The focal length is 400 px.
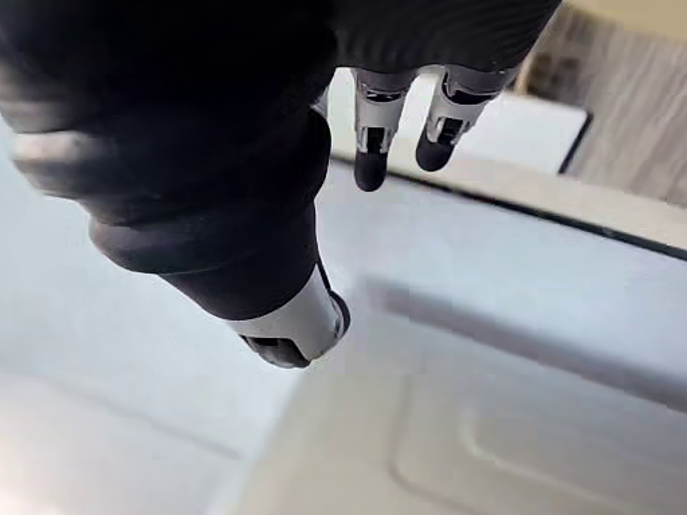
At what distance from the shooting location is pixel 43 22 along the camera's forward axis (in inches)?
1.52

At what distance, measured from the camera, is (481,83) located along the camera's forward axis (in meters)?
0.11

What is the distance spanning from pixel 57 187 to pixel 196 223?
0.02m

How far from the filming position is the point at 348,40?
0.225ft

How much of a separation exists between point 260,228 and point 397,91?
10.2 cm

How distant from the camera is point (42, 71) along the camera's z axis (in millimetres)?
41

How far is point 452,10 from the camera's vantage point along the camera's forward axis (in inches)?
2.64

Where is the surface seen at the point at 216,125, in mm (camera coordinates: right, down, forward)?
(-16, -16, 51)

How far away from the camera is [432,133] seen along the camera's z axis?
0.17 meters

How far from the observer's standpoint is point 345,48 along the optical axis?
2.81 inches

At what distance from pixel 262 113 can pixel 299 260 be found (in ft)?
0.09

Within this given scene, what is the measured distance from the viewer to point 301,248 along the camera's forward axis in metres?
0.07

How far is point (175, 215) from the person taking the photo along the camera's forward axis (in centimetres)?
5.5

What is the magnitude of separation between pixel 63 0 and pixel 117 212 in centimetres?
2.4

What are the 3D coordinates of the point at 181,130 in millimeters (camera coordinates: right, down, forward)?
(-20, -15, 49)

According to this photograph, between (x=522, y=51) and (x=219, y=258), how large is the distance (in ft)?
0.23

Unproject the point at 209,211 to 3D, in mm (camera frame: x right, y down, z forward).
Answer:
(-18, -6, 55)

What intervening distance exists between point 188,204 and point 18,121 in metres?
0.02
